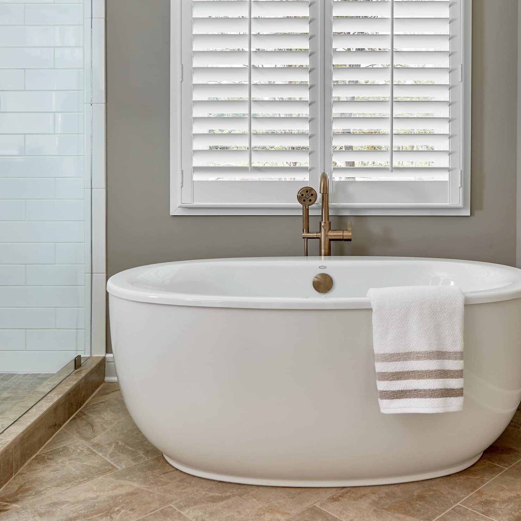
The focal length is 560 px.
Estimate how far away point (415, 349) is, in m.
1.540
